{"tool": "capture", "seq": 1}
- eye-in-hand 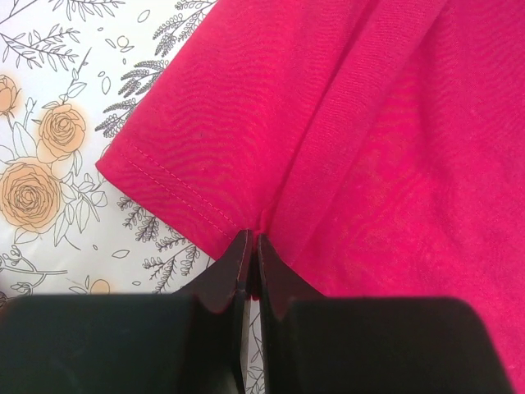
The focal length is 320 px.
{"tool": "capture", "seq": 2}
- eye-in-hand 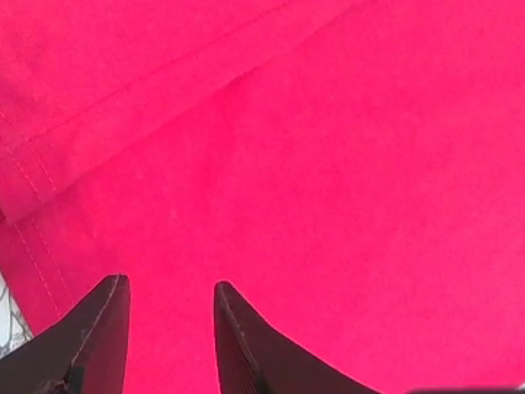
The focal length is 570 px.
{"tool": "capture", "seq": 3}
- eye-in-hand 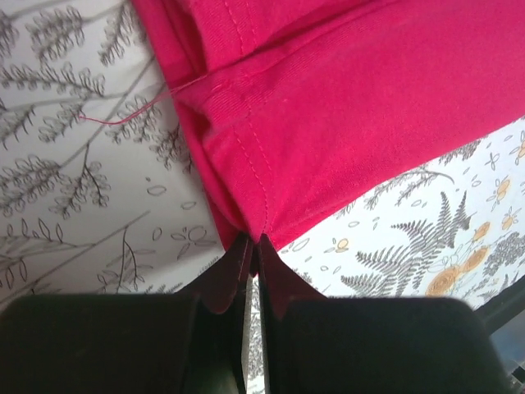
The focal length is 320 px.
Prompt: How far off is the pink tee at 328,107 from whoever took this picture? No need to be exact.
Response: 14 cm, roughly.

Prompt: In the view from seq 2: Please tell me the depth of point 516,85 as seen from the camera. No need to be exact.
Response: Looks like 28 cm.

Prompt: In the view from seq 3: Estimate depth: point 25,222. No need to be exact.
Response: Point 25,222 sits about 11 cm away.

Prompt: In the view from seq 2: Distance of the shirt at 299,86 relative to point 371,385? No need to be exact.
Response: About 15 cm.

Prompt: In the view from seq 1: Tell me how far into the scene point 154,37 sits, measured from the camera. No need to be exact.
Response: 16 cm from the camera.

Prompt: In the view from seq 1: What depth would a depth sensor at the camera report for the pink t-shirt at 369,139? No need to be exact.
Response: The camera is 15 cm from the pink t-shirt at 369,139.

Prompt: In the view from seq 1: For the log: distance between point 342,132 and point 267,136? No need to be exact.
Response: Around 3 cm, point to point.

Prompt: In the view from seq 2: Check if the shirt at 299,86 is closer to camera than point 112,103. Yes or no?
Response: No

